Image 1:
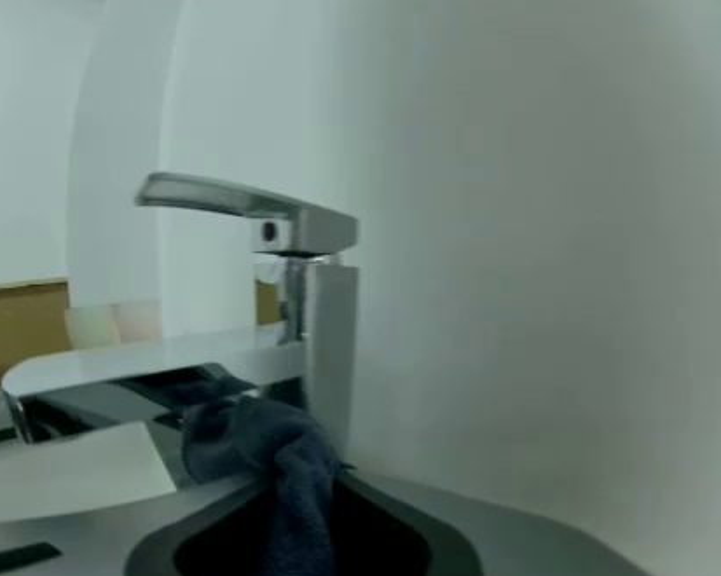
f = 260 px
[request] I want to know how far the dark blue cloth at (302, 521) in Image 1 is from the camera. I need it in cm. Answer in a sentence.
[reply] The dark blue cloth at (302, 521) in Image 1 sits about 6.6 centimeters away.
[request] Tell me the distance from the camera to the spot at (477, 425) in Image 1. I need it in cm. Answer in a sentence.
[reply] It's roughly 14.7 centimeters from the lens.
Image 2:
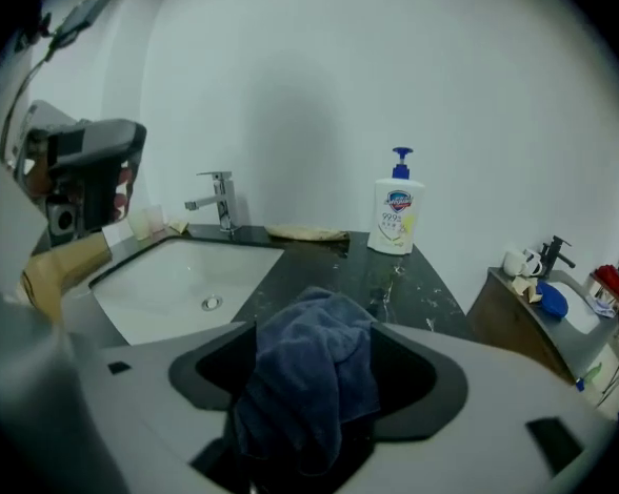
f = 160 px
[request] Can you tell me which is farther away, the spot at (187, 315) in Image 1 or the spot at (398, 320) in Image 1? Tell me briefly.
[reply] Farther: the spot at (187, 315) in Image 1
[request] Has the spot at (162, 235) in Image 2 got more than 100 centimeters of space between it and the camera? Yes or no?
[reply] no
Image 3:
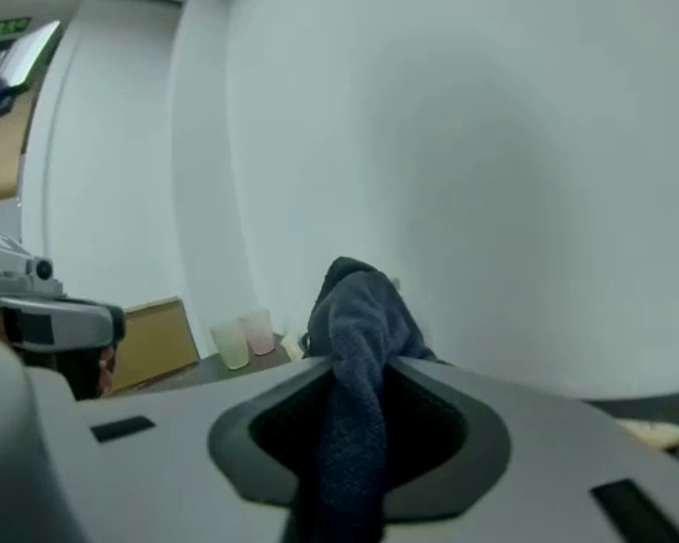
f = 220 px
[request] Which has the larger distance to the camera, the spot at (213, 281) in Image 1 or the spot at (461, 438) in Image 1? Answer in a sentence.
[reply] The spot at (213, 281) in Image 1 is the farther one.
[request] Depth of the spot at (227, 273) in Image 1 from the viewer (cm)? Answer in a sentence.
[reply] I'd say 31.0 centimeters.
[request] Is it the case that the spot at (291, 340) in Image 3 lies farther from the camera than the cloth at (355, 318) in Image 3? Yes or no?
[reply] yes
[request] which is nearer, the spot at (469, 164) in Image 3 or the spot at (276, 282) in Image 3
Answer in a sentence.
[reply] That would be the spot at (469, 164) in Image 3.
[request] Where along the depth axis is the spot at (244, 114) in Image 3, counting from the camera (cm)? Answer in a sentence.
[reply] That's 57.0 centimeters.
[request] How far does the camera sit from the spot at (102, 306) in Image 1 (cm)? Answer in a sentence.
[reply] It's roughly 28.8 centimeters from the lens.
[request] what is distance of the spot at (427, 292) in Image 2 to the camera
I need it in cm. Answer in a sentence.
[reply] That's 19.6 centimeters.
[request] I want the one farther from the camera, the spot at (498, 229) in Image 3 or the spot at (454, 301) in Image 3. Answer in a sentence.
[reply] My answer is the spot at (454, 301) in Image 3.
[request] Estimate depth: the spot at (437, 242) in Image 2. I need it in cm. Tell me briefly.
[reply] 41.3 centimeters from the camera.
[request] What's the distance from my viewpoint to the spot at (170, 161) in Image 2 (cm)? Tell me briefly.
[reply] Approximately 45.9 centimeters.
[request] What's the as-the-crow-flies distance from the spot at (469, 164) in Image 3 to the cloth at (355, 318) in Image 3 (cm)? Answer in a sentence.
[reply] I get 24.3 centimeters.
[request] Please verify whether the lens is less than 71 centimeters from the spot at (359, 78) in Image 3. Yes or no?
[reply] yes
